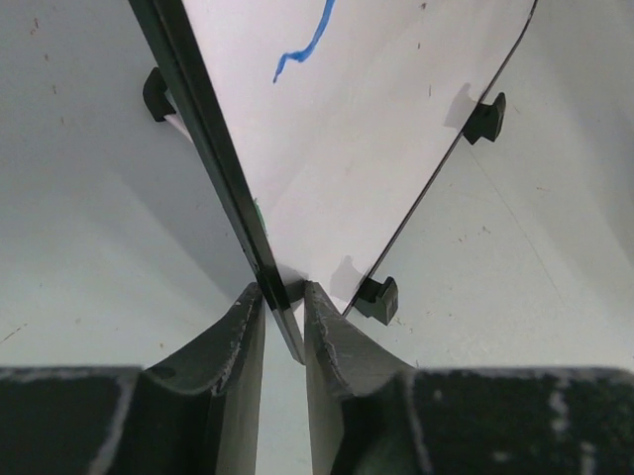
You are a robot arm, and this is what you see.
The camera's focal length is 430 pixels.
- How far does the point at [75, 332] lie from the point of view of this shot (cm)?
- 17.7 cm.
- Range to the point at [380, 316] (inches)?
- 9.1 in.
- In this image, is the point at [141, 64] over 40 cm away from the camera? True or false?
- False.
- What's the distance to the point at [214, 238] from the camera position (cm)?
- 21.2 cm.
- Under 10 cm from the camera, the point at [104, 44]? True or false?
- False.
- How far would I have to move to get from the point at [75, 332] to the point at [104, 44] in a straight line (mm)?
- 138 mm.
